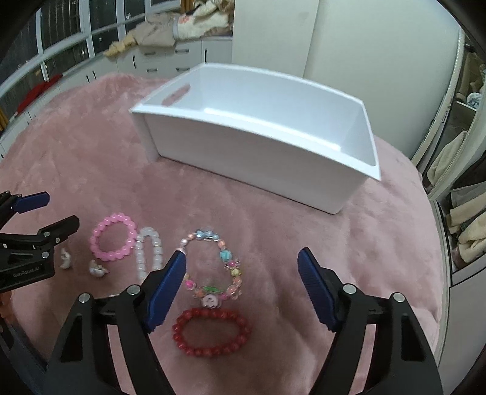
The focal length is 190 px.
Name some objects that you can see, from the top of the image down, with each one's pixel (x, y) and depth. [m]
white cabinet: [215, 49]; 0.978 m
white cabinet: [185, 56]; 1.061 m
white cabinet: [147, 62]; 1.142 m
white plastic bin: [312, 144]; 0.151 m
pink bead bracelet: [126, 250]; 0.193 m
white bead bracelet: [157, 260]; 0.187 m
small white earring: [96, 270]; 0.169 m
colorful bead bracelet: [211, 297]; 0.167 m
red bead bracelet: [245, 331]; 0.146 m

